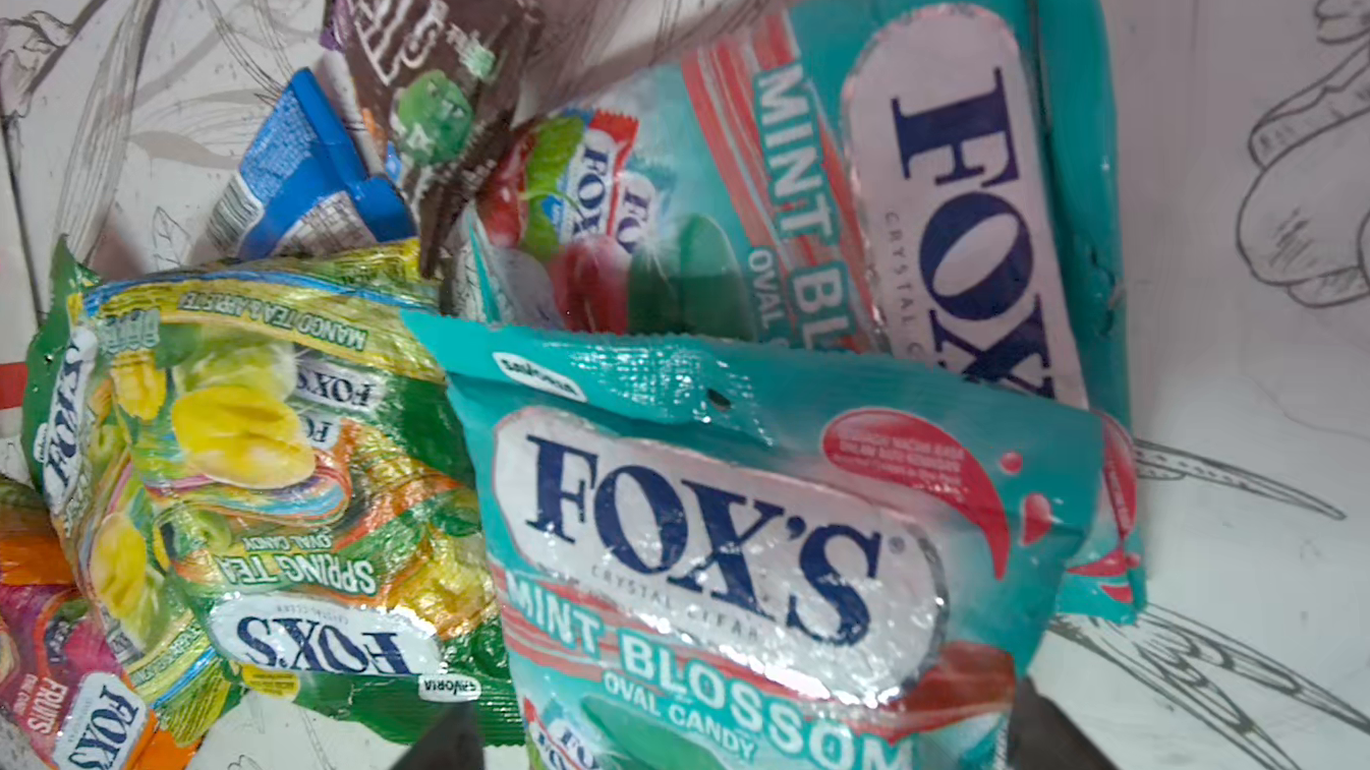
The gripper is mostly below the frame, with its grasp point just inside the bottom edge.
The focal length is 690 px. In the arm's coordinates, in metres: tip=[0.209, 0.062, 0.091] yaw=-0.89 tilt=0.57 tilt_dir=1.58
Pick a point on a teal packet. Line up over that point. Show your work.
Teal packet: at (786, 534)
Going straight down, the gripper lands at: (786, 674)
Error right in the image ≈ 0.000 m
Error up in the image ≈ 0.022 m
Image right, in the arm's axes = (cos(yaw), sin(yaw)) = (cos(-0.89), sin(-0.89)) = (0.629, -0.777)
Image up, in the arm's axes = (-sin(yaw), cos(yaw)) = (0.777, 0.629)
Move = error right × image right + error up × image up = 0.000 × (0.629, -0.777) + 0.022 × (0.777, 0.629) = (0.017, 0.014) m
Goal = tip + move = (0.209, 0.062) + (0.017, 0.014) = (0.226, 0.076) m
Distance to move = √(0.017² + 0.014²) = 0.022 m
Lined up before the move (within 0.02 m)? 0.022 ≥ 0.02, so no
